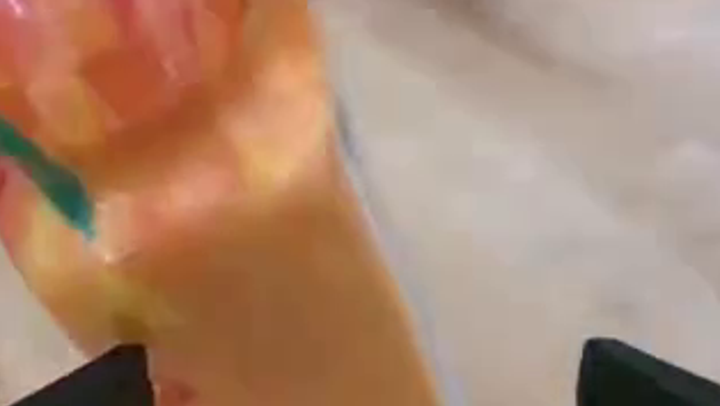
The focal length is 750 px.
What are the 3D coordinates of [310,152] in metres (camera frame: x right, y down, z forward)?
(-0.007, -0.007, 0.105)

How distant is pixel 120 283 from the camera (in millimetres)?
102

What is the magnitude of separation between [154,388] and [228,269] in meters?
0.027

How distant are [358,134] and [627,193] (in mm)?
116

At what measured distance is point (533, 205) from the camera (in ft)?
0.919

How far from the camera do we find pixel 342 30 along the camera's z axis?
0.400 meters

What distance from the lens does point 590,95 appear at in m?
0.317

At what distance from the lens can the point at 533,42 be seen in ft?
1.159

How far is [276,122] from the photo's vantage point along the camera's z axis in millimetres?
106

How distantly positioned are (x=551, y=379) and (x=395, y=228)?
8.7 cm

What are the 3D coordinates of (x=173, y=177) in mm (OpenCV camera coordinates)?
(-26, -4, 103)

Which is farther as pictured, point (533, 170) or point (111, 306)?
point (533, 170)

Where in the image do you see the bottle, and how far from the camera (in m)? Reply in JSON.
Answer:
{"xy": [221, 239], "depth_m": 0.103}

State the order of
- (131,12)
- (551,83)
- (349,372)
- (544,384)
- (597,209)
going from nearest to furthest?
1. (131,12)
2. (349,372)
3. (544,384)
4. (597,209)
5. (551,83)

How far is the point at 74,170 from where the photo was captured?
4.00 inches

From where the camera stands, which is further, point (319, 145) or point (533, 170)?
point (533, 170)

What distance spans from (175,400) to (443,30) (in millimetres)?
293

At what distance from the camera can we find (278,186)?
103 mm
